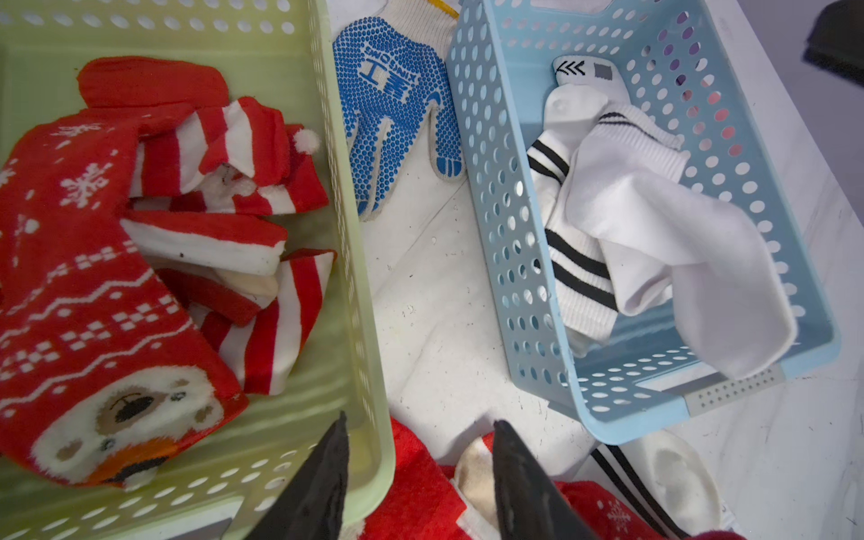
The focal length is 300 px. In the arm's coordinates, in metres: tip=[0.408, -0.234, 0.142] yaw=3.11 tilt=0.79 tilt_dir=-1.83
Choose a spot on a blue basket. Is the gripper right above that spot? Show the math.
Blue basket: at (658, 38)
Where the gripper would land: (386, 398)
Error right in the image ≈ 0.232 m
Error up in the image ≈ 0.288 m
Image right, in the arm's axes = (cos(yaw), sin(yaw)) = (cos(3.11), sin(3.11)) = (-1.000, 0.032)
Image up, in the arm's axes = (-sin(yaw), cos(yaw)) = (-0.032, -1.000)
Move = error right * image right + error up * image up = 0.232 * (-1.000, 0.032) + 0.288 * (-0.032, -1.000) = (-0.241, -0.281) m
Target = tip + move = (0.408, -0.234) + (-0.241, -0.281) = (0.167, -0.515) m
Length of the move = sqrt((-0.241)^2 + (-0.281)^2) = 0.370 m
Lined up (within 0.02 m)? 0.370 >= 0.02, so no
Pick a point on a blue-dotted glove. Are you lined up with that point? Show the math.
Blue-dotted glove: at (391, 47)
Where the gripper would land: (386, 398)
Error right in the image ≈ -0.007 m
Error up in the image ≈ 0.263 m
Image right, in the arm's axes = (cos(yaw), sin(yaw)) = (cos(3.11), sin(3.11)) = (-1.000, 0.032)
Image up, in the arm's axes = (-sin(yaw), cos(yaw)) = (-0.032, -1.000)
Move = error right * image right + error up * image up = -0.007 * (-1.000, 0.032) + 0.263 * (-0.032, -1.000) = (-0.001, -0.263) m
Target = tip + move = (0.408, -0.234) + (-0.001, -0.263) = (0.407, -0.497) m
Length of the move = sqrt((-0.001)^2 + (-0.263)^2) = 0.263 m
Lined up (within 0.02 m)? 0.263 >= 0.02, so no
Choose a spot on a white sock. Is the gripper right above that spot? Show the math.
White sock: at (679, 239)
Where the gripper would land: (386, 398)
Error right in the image ≈ 0.165 m
Error up in the image ≈ 0.088 m
Image right, in the arm's axes = (cos(yaw), sin(yaw)) = (cos(3.11), sin(3.11)) = (-1.000, 0.032)
Image up, in the arm's axes = (-sin(yaw), cos(yaw)) = (-0.032, -1.000)
Move = error right * image right + error up * image up = 0.165 * (-1.000, 0.032) + 0.088 * (-0.032, -1.000) = (-0.168, -0.083) m
Target = tip + move = (0.408, -0.234) + (-0.168, -0.083) = (0.240, -0.317) m
Length of the move = sqrt((-0.168)^2 + (-0.083)^2) = 0.187 m
Lined up (within 0.02 m)? 0.187 >= 0.02, so no
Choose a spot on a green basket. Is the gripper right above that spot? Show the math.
Green basket: at (262, 40)
Where the gripper would land: (386, 398)
Error right in the image ≈ -0.105 m
Error up in the image ≈ 0.238 m
Image right, in the arm's axes = (cos(yaw), sin(yaw)) = (cos(3.11), sin(3.11)) = (-1.000, 0.032)
Image up, in the arm's axes = (-sin(yaw), cos(yaw)) = (-0.032, -1.000)
Move = error right * image right + error up * image up = -0.105 * (-1.000, 0.032) + 0.238 * (-0.032, -1.000) = (0.097, -0.241) m
Target = tip + move = (0.408, -0.234) + (0.097, -0.241) = (0.505, -0.475) m
Length of the move = sqrt(0.097^2 + (-0.241)^2) = 0.260 m
Lined up (within 0.02 m)? 0.260 >= 0.02, so no
